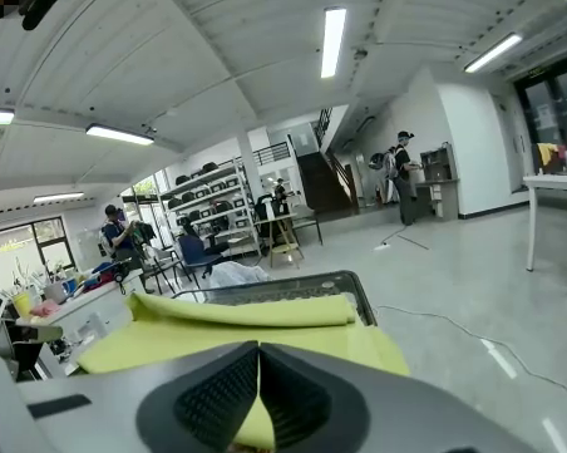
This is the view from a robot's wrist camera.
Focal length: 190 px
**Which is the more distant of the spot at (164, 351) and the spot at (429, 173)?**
the spot at (429, 173)

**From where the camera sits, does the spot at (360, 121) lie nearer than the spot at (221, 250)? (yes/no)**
no

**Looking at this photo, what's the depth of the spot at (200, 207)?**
3.93 m

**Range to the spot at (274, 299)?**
0.46 m

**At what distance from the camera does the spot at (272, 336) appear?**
0.29 m

